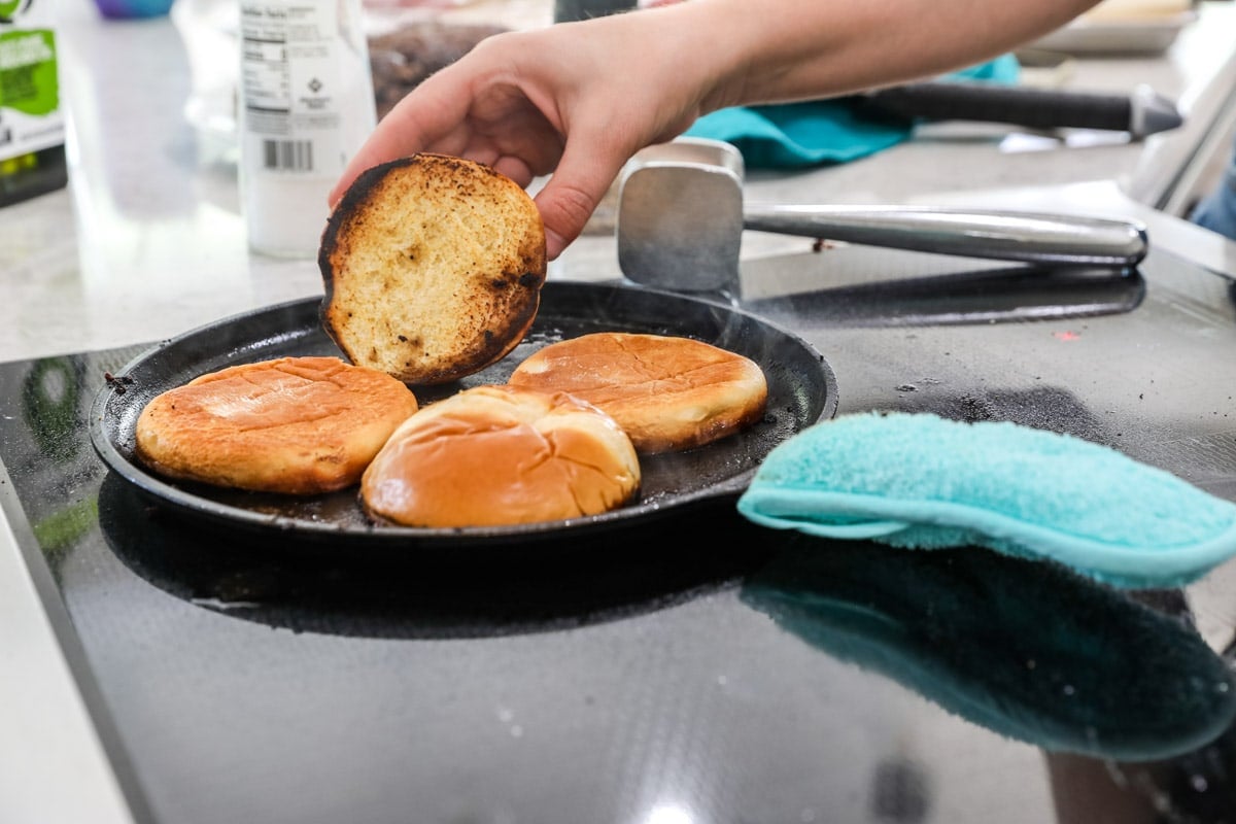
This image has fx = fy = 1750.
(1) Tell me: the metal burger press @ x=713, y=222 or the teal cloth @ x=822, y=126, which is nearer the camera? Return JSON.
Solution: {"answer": "metal burger press"}
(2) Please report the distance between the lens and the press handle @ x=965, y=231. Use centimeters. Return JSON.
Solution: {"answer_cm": 79.0}
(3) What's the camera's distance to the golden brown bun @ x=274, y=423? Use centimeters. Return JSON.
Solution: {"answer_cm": 59.4}
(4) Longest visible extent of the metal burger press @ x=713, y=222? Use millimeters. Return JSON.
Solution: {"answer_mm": 237}
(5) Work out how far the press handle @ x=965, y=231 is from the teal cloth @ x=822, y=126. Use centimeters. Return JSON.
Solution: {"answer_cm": 26.3}
